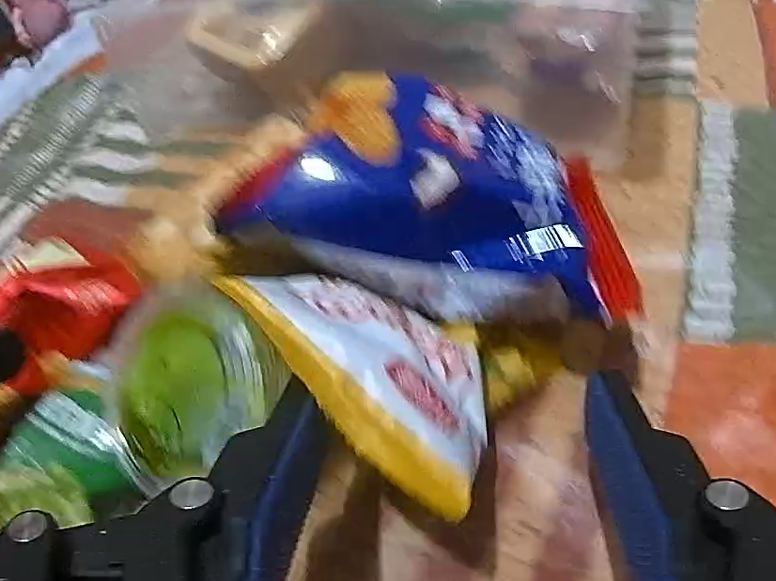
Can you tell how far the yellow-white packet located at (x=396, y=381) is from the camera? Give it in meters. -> approximately 0.107 m
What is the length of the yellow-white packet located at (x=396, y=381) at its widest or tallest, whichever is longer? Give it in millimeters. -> approximately 57 mm
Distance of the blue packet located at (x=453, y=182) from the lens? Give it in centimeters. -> approximately 13.9 cm
